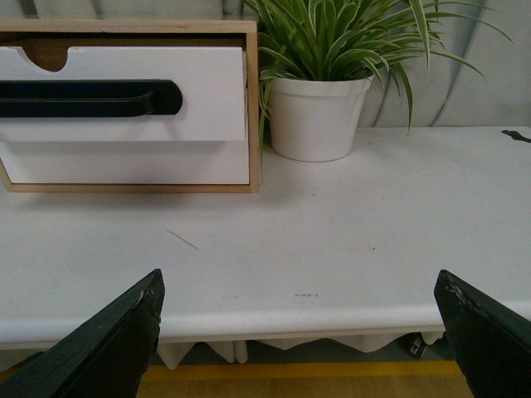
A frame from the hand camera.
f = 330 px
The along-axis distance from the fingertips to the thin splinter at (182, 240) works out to 218mm.
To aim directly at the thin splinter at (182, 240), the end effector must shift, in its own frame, down.
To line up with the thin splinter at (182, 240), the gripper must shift left.
